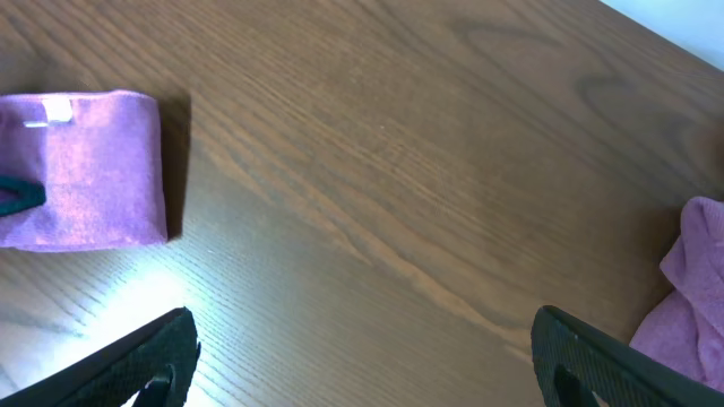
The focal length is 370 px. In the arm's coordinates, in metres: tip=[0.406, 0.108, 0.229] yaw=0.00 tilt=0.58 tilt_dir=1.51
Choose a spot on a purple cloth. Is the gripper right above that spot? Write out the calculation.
Purple cloth: at (92, 156)
Going straight down, the gripper lands at: (348, 281)
Gap right in the picture ≈ -0.210 m
Gap up in the picture ≈ 0.100 m
Picture right, in the arm's axes = (cos(yaw), sin(yaw)) = (cos(0.00), sin(0.00)) = (1.000, 0.000)
Picture up, in the arm's axes = (-sin(yaw), cos(yaw)) = (0.000, 1.000)
Move = gap right × picture right + gap up × picture up = -0.210 × (1.000, 0.000) + 0.100 × (0.000, 1.000) = (-0.210, 0.100) m
Target = tip + move = (0.406, 0.108) + (-0.210, 0.100) = (0.196, 0.208) m
Length of the move = √((-0.210)² + 0.100²) = 0.233 m
Lined up (within 0.02 m)? 0.233 ≥ 0.02, so no
